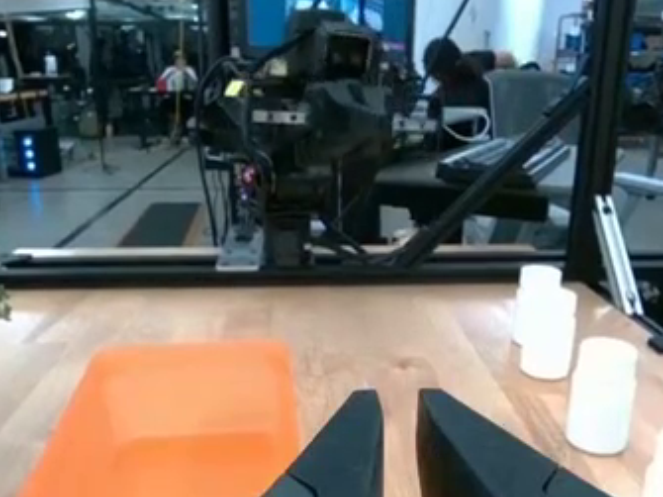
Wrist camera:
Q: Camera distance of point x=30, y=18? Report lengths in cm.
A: ~505.1 centimeters
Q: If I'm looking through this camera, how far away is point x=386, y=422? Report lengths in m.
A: ~0.464 meters
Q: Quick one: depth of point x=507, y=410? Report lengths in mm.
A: ~481 millimeters
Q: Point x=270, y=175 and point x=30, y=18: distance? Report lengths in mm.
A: ~5162 millimeters
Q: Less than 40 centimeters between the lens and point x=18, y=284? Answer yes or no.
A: no
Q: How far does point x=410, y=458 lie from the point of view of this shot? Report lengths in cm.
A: ~41.9 centimeters
